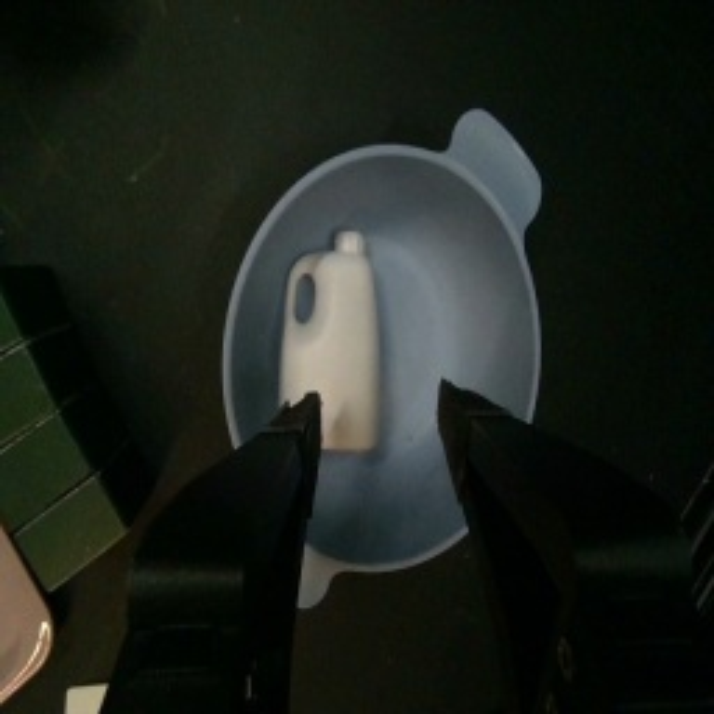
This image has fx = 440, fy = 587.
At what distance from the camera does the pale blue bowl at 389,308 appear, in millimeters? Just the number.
206
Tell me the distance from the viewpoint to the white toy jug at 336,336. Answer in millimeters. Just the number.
180
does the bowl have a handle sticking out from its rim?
yes, it does
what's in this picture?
a robot gripper is reaching over a blue bowl holding a white toy jug on a dark surface, with green blocks and part of a pinkish object off to the left.
